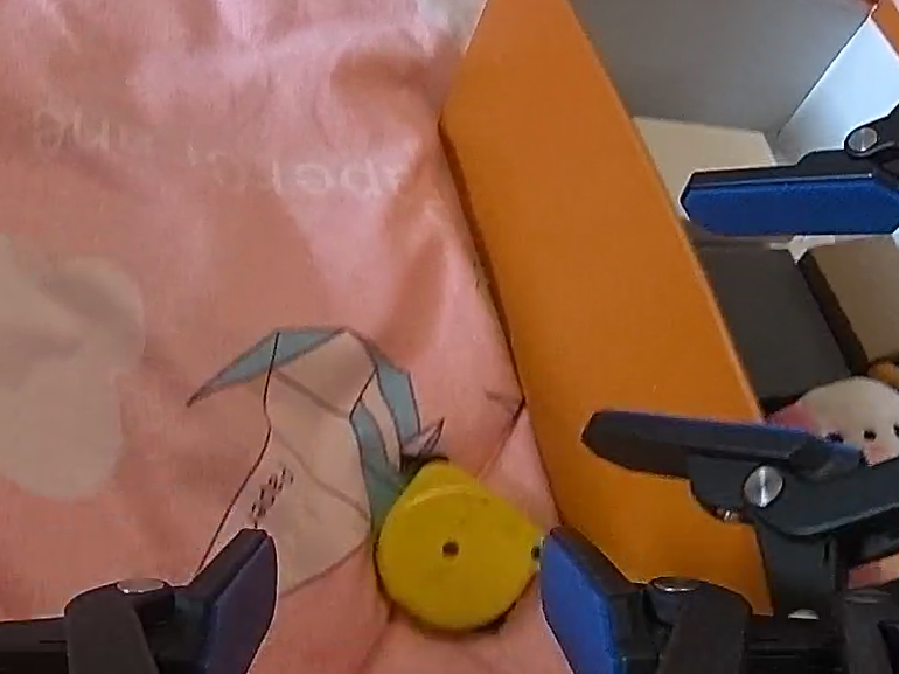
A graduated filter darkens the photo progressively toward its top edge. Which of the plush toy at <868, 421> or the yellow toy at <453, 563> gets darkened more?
the plush toy
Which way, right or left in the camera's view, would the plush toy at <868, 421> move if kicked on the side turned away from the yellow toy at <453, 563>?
left
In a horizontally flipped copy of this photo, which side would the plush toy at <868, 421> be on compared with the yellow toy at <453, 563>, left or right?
left
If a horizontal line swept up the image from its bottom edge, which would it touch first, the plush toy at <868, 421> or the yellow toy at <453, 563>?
the yellow toy
